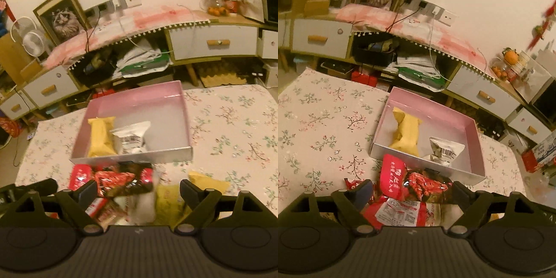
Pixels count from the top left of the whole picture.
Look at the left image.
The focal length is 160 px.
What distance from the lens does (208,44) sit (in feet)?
1.998

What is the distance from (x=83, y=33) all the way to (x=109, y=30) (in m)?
0.192

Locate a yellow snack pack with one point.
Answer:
(100, 136)

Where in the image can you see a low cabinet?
(210, 42)

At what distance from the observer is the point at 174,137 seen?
1.070ft

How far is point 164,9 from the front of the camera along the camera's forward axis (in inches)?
23.24

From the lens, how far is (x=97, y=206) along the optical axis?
0.777 ft

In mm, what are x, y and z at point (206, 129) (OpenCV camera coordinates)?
(143, -21, 317)

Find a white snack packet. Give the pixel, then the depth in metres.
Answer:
(130, 136), 0.291 metres

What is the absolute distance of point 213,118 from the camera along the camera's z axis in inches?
12.92

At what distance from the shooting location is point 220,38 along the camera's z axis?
0.575 meters

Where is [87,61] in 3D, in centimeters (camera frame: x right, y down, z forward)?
(-26.2, -39.7, 71.4)

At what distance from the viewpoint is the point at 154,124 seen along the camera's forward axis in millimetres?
365

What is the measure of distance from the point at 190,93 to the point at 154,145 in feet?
0.596

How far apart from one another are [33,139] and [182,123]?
520 mm

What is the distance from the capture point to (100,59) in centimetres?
72.9

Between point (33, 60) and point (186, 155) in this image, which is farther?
point (33, 60)

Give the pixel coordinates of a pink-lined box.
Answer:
(185, 119)

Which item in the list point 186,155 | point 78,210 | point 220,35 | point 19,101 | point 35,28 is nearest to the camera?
point 78,210

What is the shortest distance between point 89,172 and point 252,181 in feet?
0.989

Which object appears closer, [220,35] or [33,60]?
[220,35]
